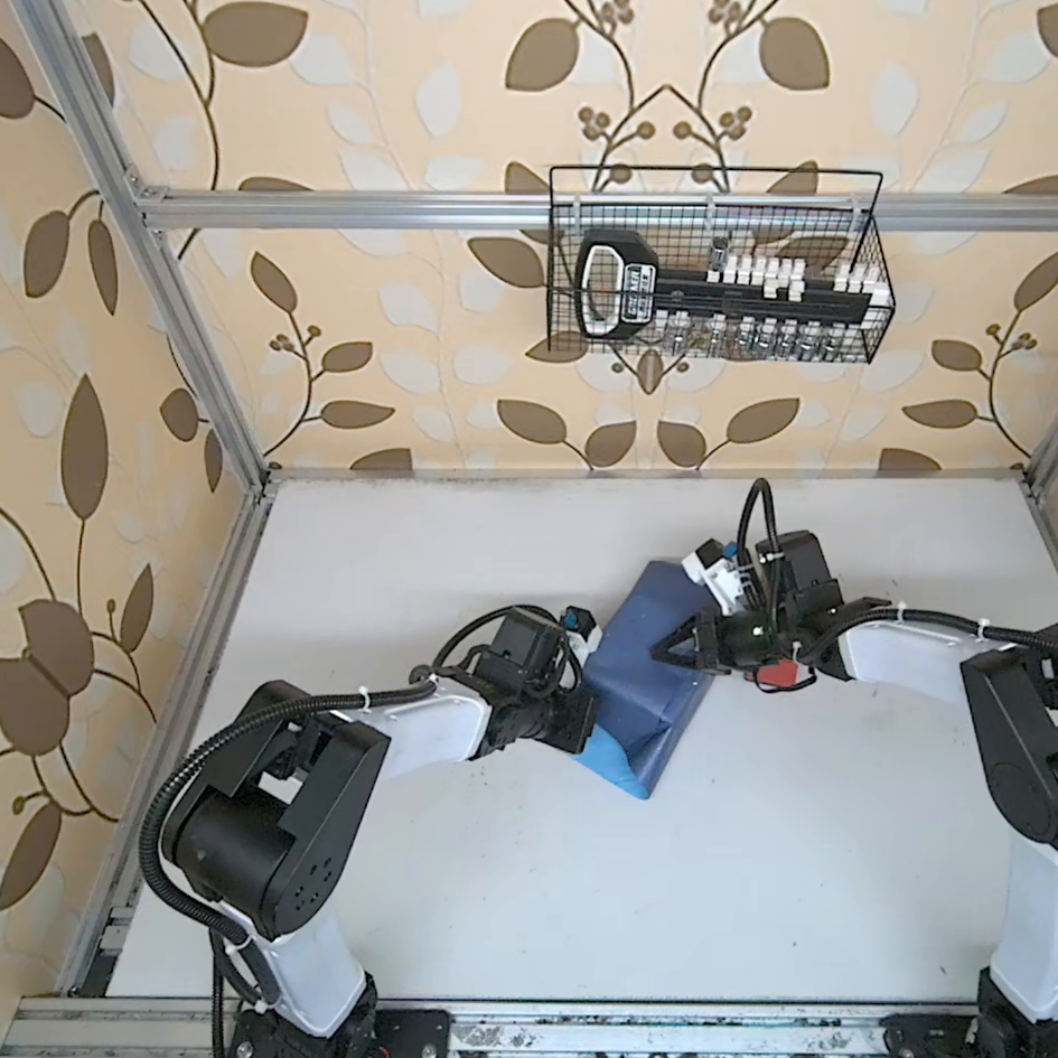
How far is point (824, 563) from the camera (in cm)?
81.5
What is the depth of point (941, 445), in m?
1.225
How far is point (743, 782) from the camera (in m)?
0.917
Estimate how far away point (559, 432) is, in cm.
120.7
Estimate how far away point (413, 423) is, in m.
1.191
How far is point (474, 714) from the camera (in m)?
0.666
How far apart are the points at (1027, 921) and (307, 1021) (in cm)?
54.0
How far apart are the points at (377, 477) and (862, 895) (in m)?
0.848
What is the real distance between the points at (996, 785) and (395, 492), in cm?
91.1
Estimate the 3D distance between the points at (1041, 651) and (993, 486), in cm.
71.9
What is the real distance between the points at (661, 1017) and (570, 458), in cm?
75.2
